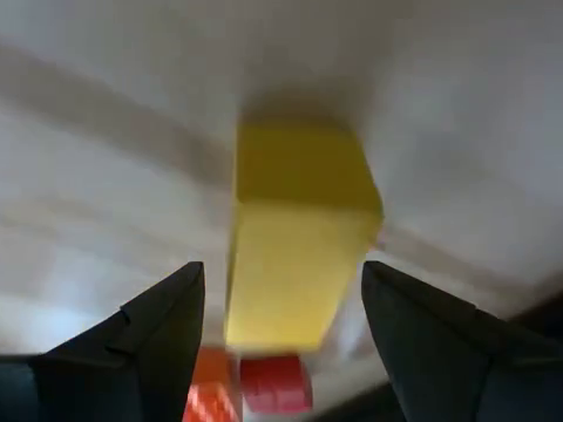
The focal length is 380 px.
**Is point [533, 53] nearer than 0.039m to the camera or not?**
no

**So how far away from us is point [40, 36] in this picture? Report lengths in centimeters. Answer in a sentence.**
Point [40, 36] lies at roughly 7.3cm from the camera.

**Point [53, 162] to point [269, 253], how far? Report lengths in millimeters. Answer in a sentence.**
Between point [53, 162] and point [269, 253], the distance is 63mm.

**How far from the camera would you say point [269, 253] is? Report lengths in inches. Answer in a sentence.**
The camera is separated from point [269, 253] by 3.3in.

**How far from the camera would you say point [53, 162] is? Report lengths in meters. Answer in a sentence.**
Along the camera's viewing axis, point [53, 162] is 0.096m out.

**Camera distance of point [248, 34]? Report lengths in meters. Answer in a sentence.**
The z-distance from the camera to point [248, 34] is 0.079m.

